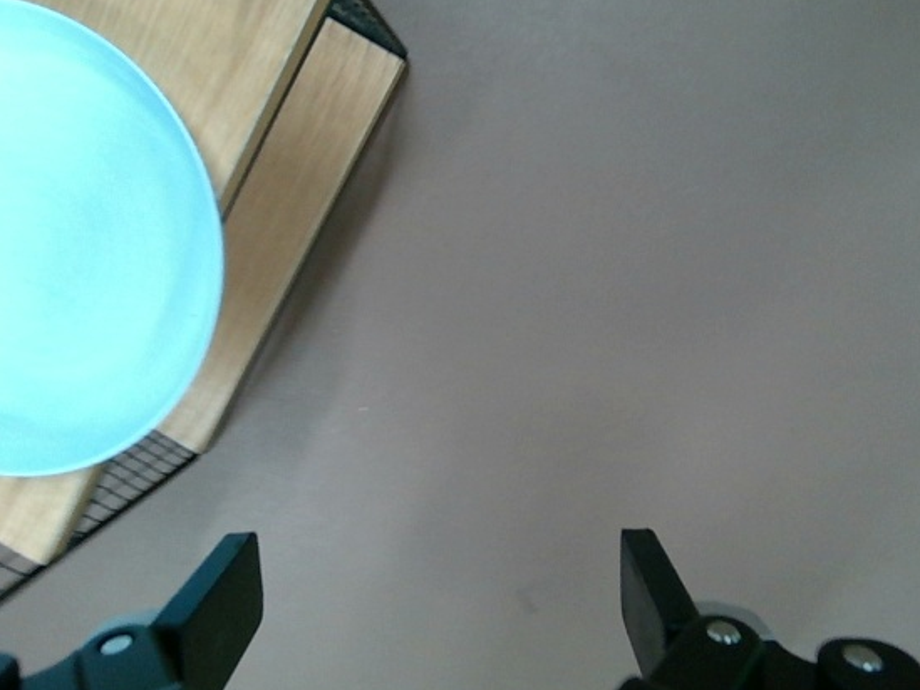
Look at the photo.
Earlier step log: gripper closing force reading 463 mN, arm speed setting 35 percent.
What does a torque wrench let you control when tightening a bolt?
How much torque is applied
By how much should the gripper move forward to bring its tips level with the plate at (x=61, y=242)? Reply in plain English.
111 mm more.
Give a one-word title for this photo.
Workspace
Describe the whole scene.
A round, light blue dish sits on wooden boards over a dark mesh frame at the left side of the view. The rest of the view is mostly a plain grey surface. Two dark gripper fingers reach in from the bottom corners.
distance left right from fingers to the plate at (x=61, y=242)? Reply in plain English.
It comes to 161 mm left.
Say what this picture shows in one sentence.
A camera view looks down past two dark gripper fingers at a grey surface, with a light blue dish on a wooden-slatted stand at the left.
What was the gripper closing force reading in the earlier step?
463 mN
